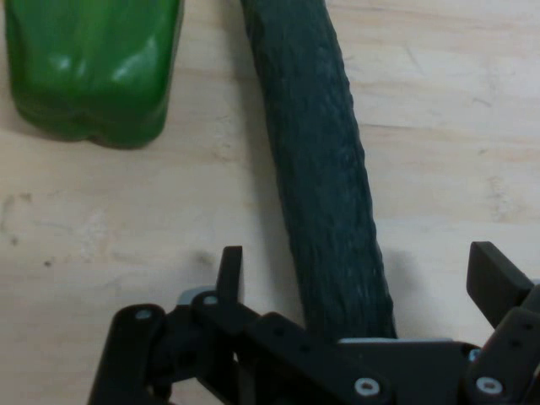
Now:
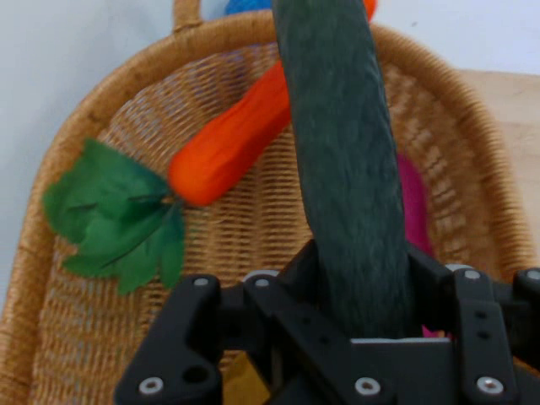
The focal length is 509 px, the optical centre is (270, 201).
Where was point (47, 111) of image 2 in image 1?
out of view
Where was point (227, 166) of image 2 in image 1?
out of view
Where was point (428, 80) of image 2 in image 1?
out of view
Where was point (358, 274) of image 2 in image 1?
moved
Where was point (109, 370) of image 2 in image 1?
out of view
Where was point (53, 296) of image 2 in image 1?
out of view
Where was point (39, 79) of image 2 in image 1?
out of view
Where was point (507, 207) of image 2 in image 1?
out of view
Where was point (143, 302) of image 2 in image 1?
out of view
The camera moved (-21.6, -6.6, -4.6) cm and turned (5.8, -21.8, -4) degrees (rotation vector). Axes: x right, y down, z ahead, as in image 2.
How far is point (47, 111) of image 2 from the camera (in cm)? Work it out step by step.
In image 1: out of view, so can't triangulate
Depth: about 34.7 cm
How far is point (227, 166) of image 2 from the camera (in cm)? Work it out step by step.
In image 1: out of view, so can't triangulate
Depth: about 33.0 cm
